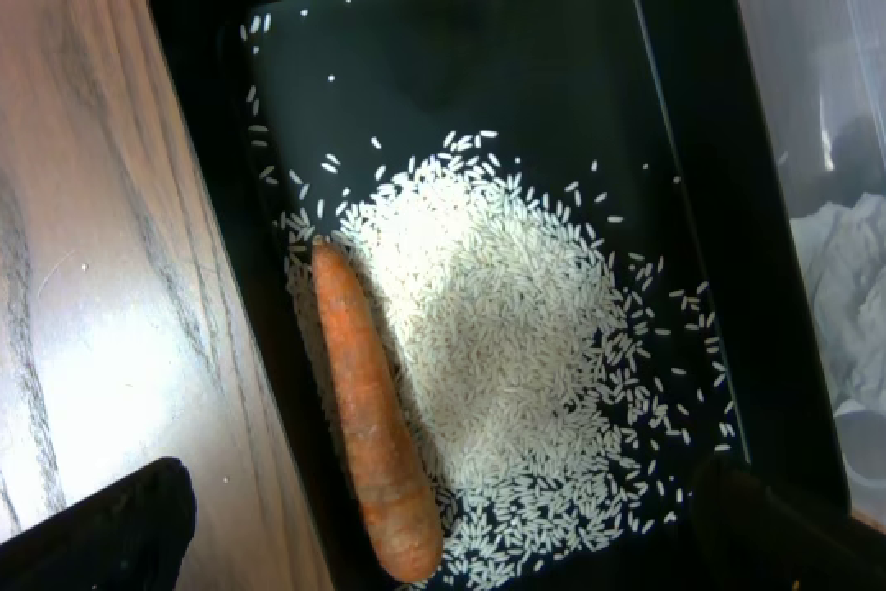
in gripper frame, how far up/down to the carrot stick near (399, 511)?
down: 7.7 centimetres
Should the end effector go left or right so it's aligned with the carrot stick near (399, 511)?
left
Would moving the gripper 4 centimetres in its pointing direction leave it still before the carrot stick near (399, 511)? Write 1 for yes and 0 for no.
1
